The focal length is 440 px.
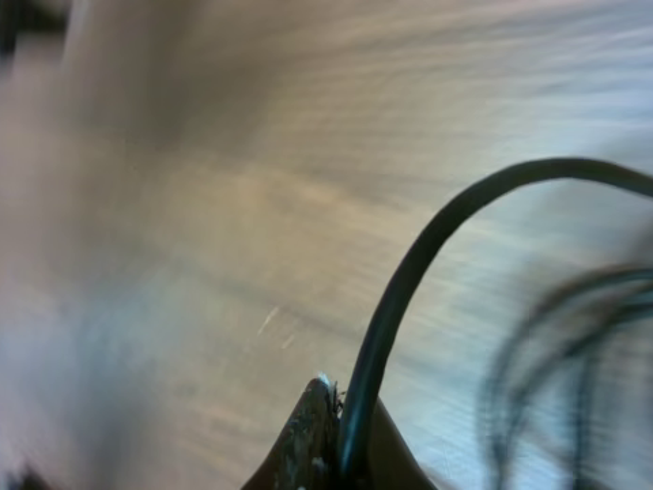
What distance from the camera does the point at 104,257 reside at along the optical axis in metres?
0.379

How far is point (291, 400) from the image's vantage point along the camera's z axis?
10.85 inches

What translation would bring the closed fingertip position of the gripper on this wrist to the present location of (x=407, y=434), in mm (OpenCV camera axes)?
(38, 66, 137)

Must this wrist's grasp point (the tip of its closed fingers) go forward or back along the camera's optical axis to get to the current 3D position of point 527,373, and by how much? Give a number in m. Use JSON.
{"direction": "forward", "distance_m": 0.100}

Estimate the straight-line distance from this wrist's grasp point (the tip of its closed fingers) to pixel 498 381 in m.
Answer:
0.135

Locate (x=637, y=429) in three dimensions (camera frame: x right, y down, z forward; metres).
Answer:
(0.127, 0.075, 0.172)

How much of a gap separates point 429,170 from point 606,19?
0.092m

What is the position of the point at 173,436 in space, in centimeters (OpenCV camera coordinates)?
(-11.8, 14.8, 34.7)

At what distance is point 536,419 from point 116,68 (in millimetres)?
368

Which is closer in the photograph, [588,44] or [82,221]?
[588,44]

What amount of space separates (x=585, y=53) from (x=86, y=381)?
1.485 ft

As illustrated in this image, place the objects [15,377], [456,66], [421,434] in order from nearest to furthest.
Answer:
[456,66] → [421,434] → [15,377]

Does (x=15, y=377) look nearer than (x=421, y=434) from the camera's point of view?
No

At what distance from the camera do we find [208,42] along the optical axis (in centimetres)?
28.9

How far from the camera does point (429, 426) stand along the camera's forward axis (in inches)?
8.83

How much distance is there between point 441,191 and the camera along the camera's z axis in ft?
0.688

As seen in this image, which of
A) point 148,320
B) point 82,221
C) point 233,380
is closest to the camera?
point 233,380

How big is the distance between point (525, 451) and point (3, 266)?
0.532 meters

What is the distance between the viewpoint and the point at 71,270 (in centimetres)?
41.1

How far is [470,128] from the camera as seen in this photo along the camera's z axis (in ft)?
0.653

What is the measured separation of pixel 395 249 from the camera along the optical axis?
0.743ft

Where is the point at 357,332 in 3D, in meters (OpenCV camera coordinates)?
(0.017, 0.048, 0.244)

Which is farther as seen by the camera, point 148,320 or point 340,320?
point 148,320

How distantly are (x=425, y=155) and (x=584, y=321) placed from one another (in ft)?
0.336

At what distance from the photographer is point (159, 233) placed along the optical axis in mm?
334

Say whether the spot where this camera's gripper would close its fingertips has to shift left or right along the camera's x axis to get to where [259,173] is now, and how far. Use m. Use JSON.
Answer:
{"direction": "left", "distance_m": 0.046}

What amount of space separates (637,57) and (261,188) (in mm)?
198
